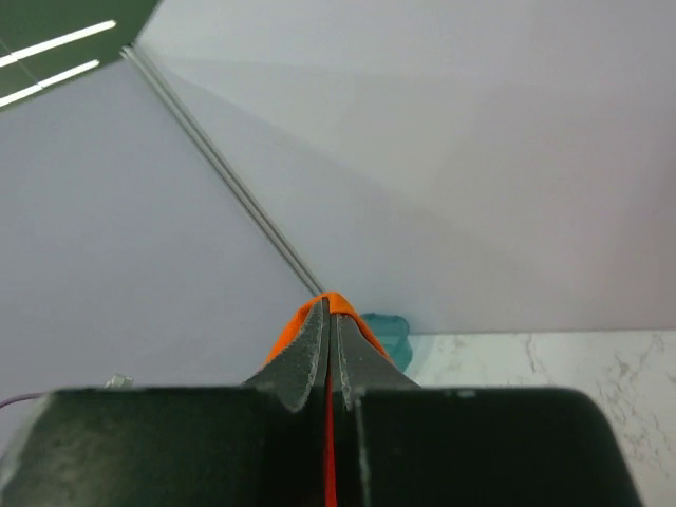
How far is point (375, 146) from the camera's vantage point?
75.0 centimetres

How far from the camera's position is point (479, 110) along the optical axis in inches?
24.13

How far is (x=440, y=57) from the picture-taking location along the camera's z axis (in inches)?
23.24

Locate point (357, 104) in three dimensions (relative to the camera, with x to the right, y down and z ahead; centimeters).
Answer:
(3.7, -25.9, 71.0)

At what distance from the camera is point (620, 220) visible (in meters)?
0.61

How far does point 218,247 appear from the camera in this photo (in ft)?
3.23

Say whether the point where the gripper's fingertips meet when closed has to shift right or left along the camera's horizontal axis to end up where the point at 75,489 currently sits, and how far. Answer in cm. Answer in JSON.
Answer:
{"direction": "left", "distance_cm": 1.7}

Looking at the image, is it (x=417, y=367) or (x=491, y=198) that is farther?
(x=417, y=367)

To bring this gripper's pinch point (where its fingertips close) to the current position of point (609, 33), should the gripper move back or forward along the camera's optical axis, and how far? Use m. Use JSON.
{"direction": "forward", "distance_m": 0.329}

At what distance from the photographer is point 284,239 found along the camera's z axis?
108.8cm

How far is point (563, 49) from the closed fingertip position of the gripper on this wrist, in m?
0.54

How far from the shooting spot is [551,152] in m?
0.60

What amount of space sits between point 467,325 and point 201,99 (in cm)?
78.4

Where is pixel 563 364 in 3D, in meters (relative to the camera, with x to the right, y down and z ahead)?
(0.419, 0.203, 0.754)

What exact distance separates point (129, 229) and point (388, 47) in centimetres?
62.2

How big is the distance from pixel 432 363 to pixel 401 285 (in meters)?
0.19

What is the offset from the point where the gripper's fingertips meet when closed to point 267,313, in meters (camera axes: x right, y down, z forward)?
(-0.172, 0.129, 0.905)

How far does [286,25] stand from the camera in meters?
0.68

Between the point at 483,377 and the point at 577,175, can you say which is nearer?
the point at 577,175

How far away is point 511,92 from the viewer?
57.3 cm

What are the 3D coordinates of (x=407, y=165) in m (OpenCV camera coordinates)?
(0.128, -0.160, 0.743)

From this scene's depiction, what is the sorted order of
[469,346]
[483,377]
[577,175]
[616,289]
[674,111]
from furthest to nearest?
[469,346] → [483,377] → [616,289] → [577,175] → [674,111]

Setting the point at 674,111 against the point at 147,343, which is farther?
the point at 147,343

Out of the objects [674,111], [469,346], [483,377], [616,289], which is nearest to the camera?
[674,111]

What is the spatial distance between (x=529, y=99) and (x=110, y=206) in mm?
790

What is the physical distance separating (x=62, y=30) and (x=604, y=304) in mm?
3403

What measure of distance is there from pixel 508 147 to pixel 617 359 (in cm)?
41.5
